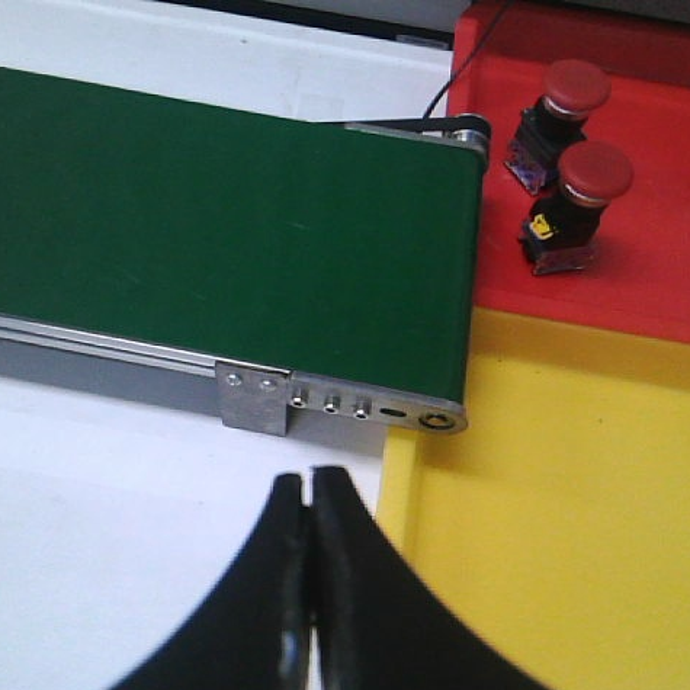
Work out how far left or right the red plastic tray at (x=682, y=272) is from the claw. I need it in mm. right: 223mm
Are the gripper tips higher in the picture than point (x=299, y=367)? no
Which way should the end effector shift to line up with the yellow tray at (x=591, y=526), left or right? right
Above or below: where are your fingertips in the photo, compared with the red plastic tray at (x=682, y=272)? below
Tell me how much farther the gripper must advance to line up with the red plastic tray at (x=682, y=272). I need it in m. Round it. 0.33m
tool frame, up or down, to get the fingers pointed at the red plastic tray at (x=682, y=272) down
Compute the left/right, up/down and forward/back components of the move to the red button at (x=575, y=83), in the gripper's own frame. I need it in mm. right: 147mm, up: 60mm, forward: 331mm
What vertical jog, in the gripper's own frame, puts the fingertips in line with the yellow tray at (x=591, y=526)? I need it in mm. down: 144mm
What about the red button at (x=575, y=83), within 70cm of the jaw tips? yes
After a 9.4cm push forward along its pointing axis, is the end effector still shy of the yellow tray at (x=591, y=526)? yes
